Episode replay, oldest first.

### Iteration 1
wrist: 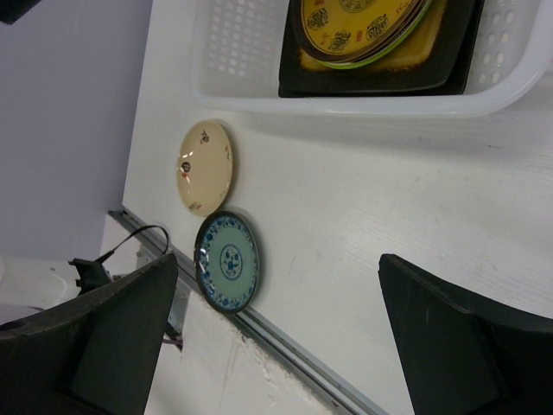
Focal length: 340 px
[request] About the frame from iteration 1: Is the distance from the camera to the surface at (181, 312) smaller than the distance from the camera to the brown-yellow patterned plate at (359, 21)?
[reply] nope
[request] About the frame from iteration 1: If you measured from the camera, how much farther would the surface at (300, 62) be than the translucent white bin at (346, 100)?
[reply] The surface at (300, 62) is 11.4 centimetres farther back.

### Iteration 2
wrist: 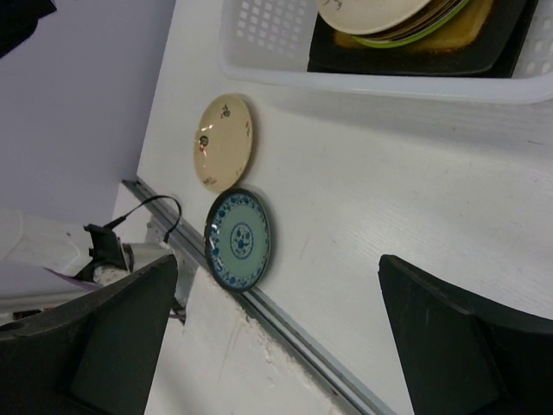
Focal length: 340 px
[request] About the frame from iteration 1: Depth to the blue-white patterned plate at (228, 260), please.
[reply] That's 50.3 centimetres.
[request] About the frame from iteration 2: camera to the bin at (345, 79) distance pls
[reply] It's about 25.9 centimetres away.

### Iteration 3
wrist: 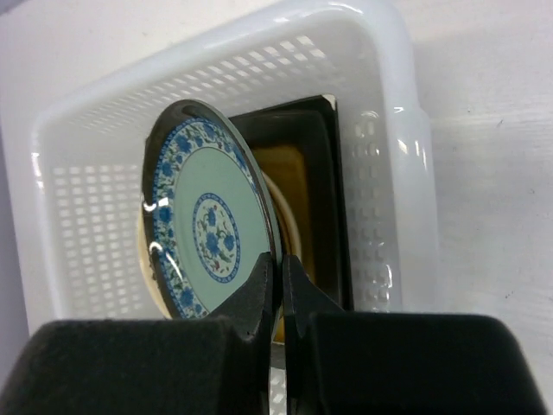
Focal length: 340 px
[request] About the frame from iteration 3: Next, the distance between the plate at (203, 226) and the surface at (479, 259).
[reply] Best guess: 17.7 centimetres.
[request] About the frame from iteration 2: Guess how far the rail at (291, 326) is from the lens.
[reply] Depth: 42.2 centimetres.

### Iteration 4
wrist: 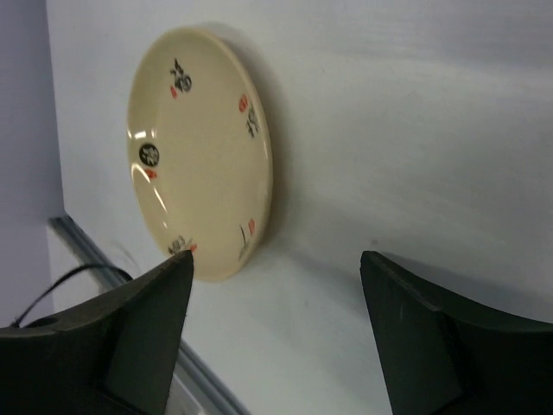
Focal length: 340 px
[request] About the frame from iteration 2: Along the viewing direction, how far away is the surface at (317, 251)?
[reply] 39.7 centimetres, roughly.
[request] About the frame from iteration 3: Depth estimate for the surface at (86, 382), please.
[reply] 3.1 centimetres or so.
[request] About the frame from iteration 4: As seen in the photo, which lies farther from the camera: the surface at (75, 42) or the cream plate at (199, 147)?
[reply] Farther: the surface at (75, 42)
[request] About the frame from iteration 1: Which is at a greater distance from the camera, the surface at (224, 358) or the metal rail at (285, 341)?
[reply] I think the surface at (224, 358).
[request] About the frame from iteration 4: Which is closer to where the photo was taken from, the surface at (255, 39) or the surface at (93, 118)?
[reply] That's the surface at (255, 39).
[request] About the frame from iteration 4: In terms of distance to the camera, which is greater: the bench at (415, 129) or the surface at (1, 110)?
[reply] That would be the surface at (1, 110).
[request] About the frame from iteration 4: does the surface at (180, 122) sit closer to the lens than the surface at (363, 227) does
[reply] nope
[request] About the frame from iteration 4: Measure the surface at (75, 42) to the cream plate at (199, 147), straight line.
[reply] My estimate is 23.2 centimetres.
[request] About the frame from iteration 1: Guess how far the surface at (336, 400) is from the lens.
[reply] 37.6 centimetres, roughly.
